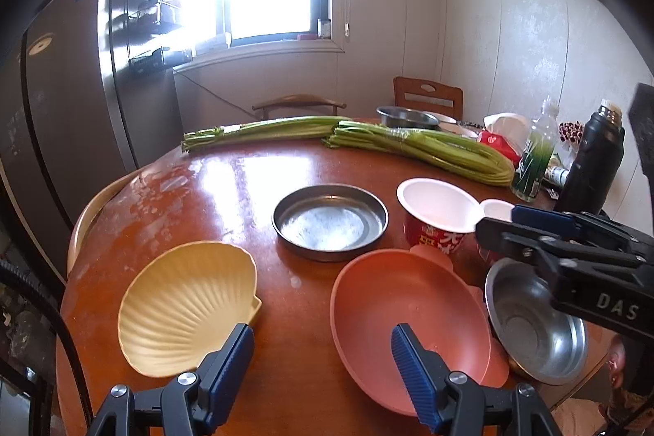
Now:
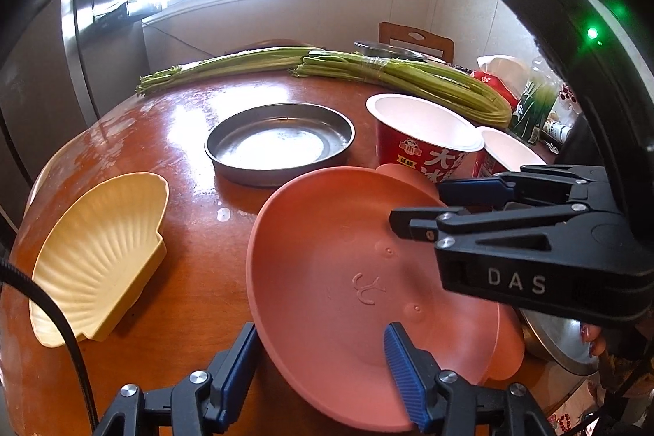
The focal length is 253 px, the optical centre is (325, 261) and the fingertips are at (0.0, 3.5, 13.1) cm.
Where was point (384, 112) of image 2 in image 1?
[410, 202]
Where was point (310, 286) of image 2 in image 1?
[367, 335]
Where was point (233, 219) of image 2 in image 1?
[304, 286]
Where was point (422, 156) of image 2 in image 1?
[438, 236]
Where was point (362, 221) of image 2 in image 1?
[401, 289]
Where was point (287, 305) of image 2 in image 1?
[356, 347]
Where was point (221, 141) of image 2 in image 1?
[282, 215]
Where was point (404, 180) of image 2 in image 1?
[429, 258]
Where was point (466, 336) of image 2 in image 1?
[466, 363]
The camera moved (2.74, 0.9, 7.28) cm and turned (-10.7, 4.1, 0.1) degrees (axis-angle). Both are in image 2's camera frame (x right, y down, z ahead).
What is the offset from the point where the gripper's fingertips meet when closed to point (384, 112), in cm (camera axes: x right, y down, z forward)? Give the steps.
Match in image 1: (410, 202)
Lens distortion: too large to triangulate
Depth ≈ 20.4 cm
Right of the camera ≈ 5.6 cm
Down from the camera ≈ -14.0 cm
Offset = (right, down, depth) - fingertips = (5.6, -14.0, 20.4) - (0.0, 3.5, 13.1) = (5.6, -17.5, 7.3) cm
Is that point where the fingertips would close? no
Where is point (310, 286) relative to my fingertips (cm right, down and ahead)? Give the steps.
Match in image 1: (367, 335)
Lens distortion: too large to triangulate
Depth ≈ 13.2 cm
Right of the camera = (x - centre x) × depth / focal length = (310 - 325) × 13.2 / 253 = -0.8 cm
Down from the camera = (y - centre y) × depth / focal length = (286 - 261) × 13.2 / 253 = 1.3 cm
Offset = (right, down, depth) - fingertips = (-0.8, 1.3, 13.2) - (0.0, 3.5, 13.1) = (-0.8, -2.2, 0.1) cm
Is that point where the fingertips would close? no
